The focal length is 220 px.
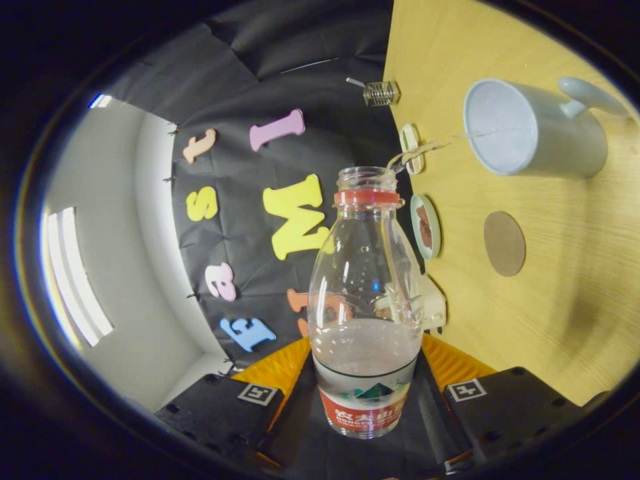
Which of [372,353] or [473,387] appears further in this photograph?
[372,353]

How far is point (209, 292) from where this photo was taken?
1212 millimetres

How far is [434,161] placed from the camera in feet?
1.433

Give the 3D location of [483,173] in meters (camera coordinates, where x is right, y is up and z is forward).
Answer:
(0.244, 0.126, 0.254)

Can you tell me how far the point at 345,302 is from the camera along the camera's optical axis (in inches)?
3.59

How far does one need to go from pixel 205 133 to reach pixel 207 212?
1.818 feet

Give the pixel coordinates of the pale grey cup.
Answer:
(533,130)

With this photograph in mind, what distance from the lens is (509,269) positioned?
0.725 ft

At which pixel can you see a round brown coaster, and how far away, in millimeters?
(504, 243), 232 millimeters

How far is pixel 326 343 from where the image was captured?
9.5cm

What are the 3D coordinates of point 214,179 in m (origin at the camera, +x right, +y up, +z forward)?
(-0.588, 0.375, 1.049)

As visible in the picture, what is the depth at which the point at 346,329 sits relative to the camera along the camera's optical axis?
9.0cm

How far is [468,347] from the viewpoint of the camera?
1.202 feet

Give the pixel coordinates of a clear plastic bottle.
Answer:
(364,300)

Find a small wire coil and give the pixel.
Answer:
[381,93]

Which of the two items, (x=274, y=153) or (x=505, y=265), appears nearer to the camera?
(x=505, y=265)

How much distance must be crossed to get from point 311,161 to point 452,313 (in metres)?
0.803

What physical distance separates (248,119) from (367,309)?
1188mm

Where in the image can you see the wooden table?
[596, 267]

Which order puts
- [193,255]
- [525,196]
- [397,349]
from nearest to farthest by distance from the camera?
[397,349] < [525,196] < [193,255]

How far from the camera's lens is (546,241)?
142 millimetres

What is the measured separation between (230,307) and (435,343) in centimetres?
128.1
